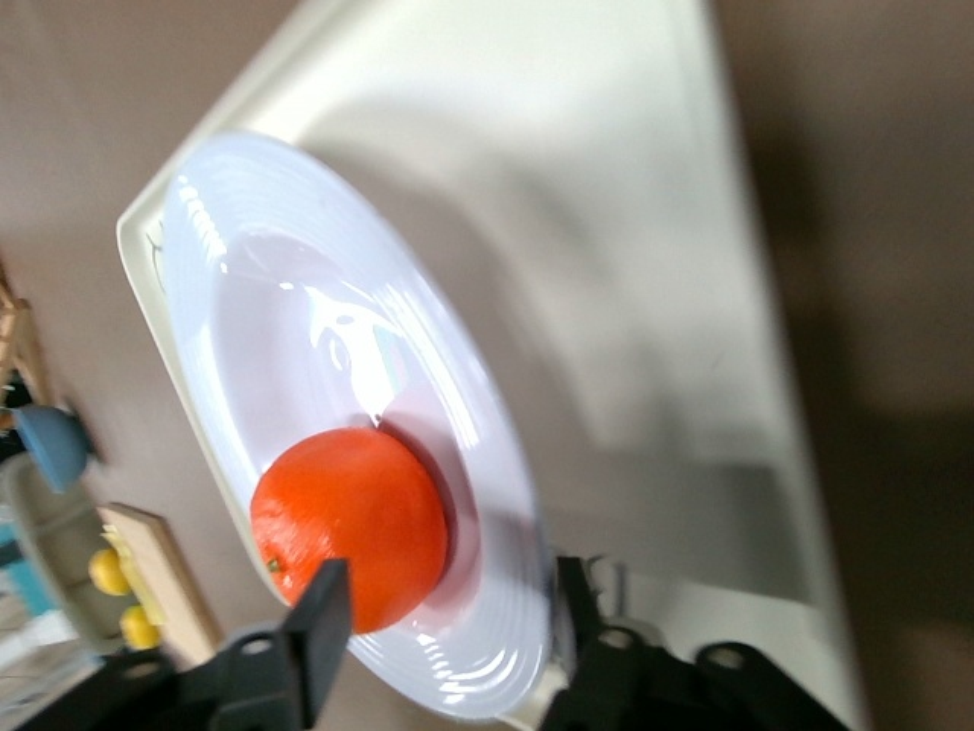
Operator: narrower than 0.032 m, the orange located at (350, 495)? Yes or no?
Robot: no
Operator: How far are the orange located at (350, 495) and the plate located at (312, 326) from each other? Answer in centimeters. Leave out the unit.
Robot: 7.1
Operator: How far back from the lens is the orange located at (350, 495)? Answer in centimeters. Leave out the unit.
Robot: 18.6
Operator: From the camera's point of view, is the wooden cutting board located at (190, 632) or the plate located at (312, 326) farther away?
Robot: wooden cutting board
